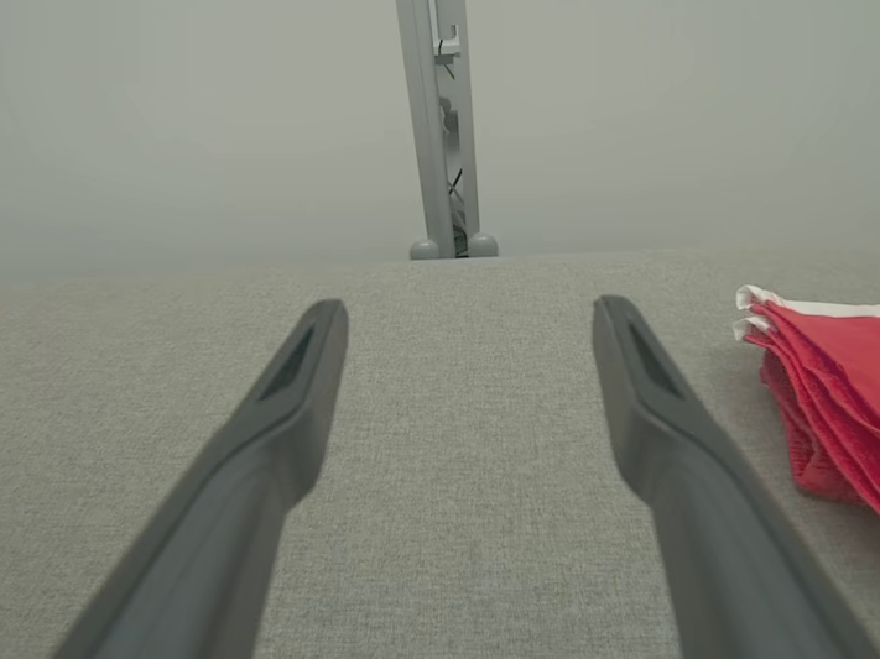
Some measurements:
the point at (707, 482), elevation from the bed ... 16.5 centimeters
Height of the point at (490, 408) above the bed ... 0.0 centimeters
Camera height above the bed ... 22.3 centimeters
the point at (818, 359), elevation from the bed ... 4.6 centimeters
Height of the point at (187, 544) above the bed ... 17.2 centimeters
